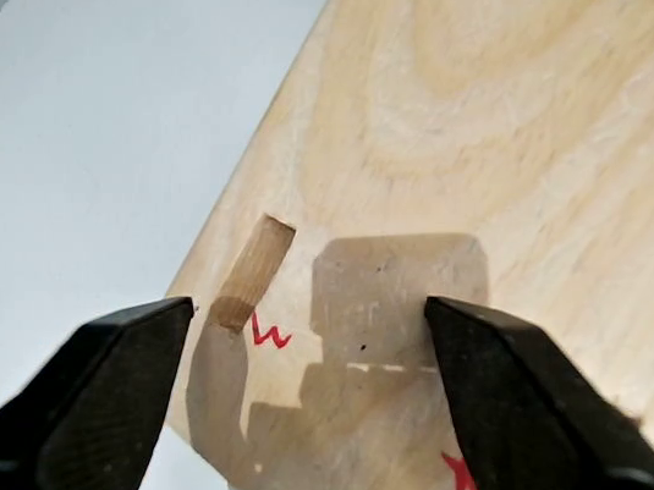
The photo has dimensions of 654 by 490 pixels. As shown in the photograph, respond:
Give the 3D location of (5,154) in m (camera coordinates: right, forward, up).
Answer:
(-0.169, 0.192, 0.047)

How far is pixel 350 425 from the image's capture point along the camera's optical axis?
96mm

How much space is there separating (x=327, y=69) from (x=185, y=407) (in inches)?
4.53

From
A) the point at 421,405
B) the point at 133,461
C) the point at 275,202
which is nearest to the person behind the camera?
the point at 133,461

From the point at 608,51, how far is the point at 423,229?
0.069 m

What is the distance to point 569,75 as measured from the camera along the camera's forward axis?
11.1 centimetres

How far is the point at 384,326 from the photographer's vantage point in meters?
0.103

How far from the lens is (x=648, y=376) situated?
0.288ft

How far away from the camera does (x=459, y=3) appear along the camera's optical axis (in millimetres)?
123

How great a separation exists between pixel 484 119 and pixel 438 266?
0.044 m

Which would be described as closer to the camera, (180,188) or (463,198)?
(463,198)

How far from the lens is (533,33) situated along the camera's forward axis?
11.6 cm

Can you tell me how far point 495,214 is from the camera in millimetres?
106

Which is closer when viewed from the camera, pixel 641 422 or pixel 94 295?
pixel 641 422

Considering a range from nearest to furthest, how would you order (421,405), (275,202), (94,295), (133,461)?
(133,461), (421,405), (275,202), (94,295)

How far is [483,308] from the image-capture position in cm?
8.5

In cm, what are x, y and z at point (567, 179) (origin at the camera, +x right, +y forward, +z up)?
(6.3, 10.4, 1.7)

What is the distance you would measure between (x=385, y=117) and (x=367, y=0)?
0.137ft

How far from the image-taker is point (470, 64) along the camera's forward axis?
0.117 metres

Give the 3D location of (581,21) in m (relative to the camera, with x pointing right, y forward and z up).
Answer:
(0.071, 0.114, 0.062)

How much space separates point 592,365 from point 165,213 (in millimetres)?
154

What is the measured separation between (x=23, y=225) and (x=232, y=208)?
0.131m

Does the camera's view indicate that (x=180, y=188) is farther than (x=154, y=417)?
Yes
